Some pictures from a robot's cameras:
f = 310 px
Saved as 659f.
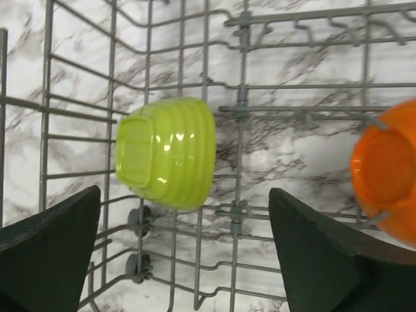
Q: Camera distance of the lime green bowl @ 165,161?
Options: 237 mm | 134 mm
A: 237 mm
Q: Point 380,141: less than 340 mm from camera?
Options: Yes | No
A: Yes
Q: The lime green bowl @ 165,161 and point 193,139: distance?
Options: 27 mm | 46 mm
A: 27 mm
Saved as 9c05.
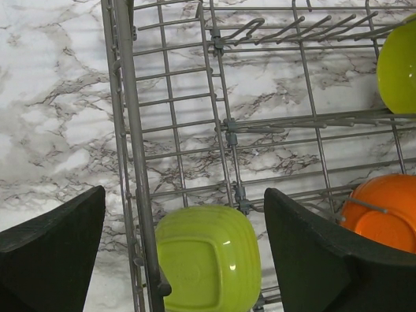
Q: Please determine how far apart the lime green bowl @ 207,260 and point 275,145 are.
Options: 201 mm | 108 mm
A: 201 mm
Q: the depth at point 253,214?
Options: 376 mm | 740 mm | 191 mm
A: 376 mm
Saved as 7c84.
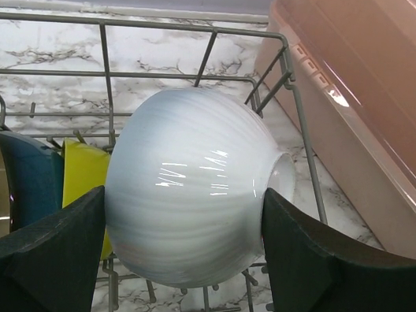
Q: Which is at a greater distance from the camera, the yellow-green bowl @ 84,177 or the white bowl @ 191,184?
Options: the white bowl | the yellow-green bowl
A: the yellow-green bowl
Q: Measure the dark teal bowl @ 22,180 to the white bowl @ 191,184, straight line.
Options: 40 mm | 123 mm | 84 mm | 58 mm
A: 123 mm
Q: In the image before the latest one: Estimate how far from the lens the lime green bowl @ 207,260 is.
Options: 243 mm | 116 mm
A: 243 mm
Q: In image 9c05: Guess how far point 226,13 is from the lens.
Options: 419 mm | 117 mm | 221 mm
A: 419 mm
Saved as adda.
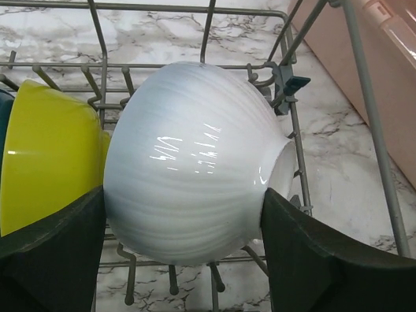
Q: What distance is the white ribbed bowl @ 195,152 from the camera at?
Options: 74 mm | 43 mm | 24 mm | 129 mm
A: 129 mm
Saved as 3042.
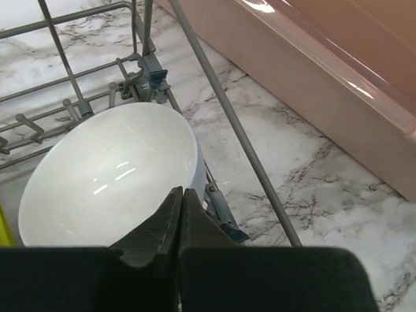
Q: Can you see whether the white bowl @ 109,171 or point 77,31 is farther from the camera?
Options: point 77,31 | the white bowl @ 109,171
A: point 77,31
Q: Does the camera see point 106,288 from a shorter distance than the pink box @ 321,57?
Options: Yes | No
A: Yes
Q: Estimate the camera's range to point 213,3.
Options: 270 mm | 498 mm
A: 270 mm
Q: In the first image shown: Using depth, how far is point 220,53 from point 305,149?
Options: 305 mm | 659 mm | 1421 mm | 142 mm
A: 142 mm
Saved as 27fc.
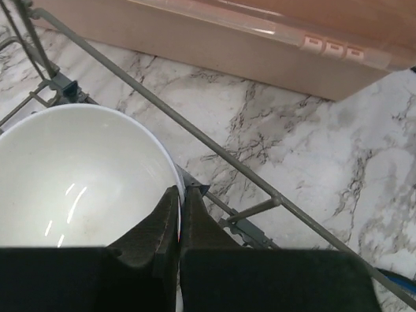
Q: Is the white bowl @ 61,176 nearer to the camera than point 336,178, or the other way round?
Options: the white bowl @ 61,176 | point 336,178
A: the white bowl @ 61,176
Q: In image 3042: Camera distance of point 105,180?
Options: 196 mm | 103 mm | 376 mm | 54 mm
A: 196 mm
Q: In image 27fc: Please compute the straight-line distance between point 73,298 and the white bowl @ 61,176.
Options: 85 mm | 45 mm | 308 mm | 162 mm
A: 162 mm
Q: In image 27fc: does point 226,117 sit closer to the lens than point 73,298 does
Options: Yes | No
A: No
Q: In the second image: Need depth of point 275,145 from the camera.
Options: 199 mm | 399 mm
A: 399 mm
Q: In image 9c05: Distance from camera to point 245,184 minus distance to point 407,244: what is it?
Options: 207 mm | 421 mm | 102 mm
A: 102 mm
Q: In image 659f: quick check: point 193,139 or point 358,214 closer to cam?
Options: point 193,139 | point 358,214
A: point 193,139
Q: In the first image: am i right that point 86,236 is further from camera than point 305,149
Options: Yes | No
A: No
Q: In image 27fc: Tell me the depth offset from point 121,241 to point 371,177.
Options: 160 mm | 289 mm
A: 289 mm
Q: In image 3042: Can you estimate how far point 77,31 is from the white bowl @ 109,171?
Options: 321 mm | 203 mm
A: 203 mm
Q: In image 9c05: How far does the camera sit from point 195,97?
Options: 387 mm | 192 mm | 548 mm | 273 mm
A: 387 mm
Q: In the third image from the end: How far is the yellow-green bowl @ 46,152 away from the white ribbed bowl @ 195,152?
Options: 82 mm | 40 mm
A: 82 mm
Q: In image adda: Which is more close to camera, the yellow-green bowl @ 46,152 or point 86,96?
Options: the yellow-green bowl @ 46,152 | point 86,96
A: the yellow-green bowl @ 46,152
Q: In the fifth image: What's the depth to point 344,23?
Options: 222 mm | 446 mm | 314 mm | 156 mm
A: 222 mm
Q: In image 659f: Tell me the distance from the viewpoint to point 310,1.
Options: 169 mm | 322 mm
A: 322 mm
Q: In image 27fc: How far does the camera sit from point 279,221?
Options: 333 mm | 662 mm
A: 333 mm
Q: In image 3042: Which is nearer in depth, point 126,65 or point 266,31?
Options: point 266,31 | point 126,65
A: point 266,31
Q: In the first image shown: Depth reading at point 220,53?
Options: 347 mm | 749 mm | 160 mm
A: 347 mm
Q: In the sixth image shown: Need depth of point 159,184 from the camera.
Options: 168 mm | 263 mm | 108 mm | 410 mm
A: 168 mm
